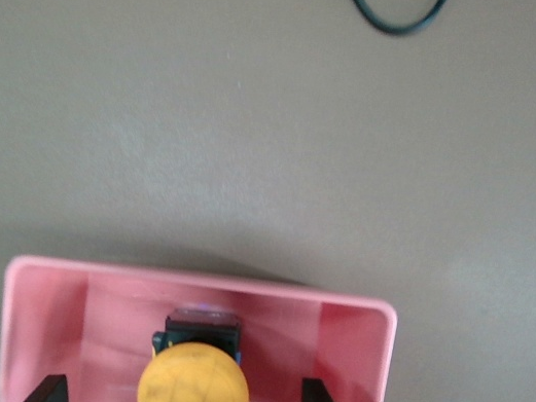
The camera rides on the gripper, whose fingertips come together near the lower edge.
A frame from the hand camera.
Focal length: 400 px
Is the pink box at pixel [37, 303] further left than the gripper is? Yes.
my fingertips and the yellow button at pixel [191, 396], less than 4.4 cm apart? Yes.
